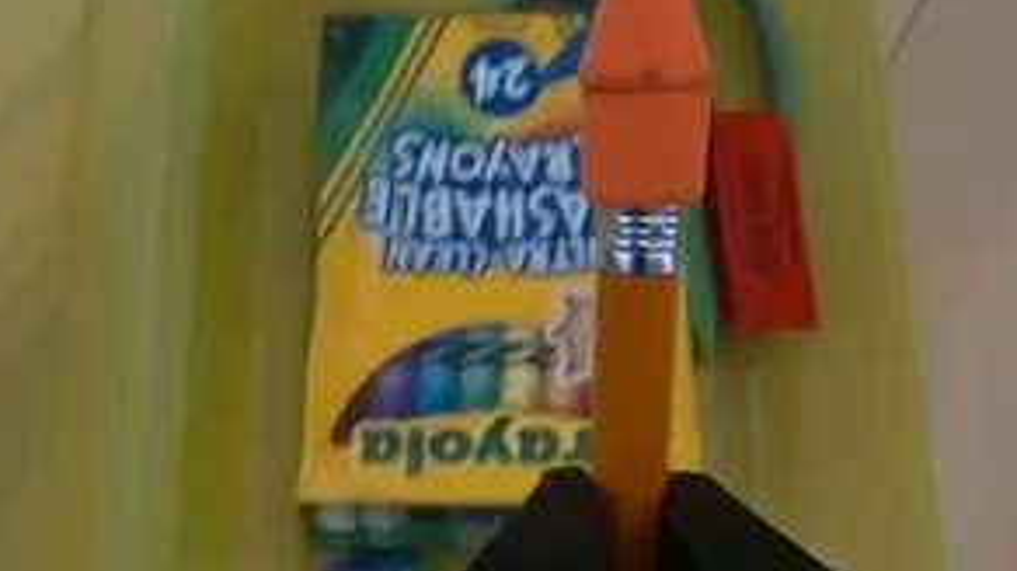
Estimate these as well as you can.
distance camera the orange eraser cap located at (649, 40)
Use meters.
0.092 meters
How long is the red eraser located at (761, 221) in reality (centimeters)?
4.8 centimeters
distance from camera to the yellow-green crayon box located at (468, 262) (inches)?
8.3 inches
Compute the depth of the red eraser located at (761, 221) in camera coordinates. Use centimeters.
23.4 centimeters
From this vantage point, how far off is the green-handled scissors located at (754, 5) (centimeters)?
26.6 centimeters
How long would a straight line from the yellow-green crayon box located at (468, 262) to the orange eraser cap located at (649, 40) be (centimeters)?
12.0 centimeters
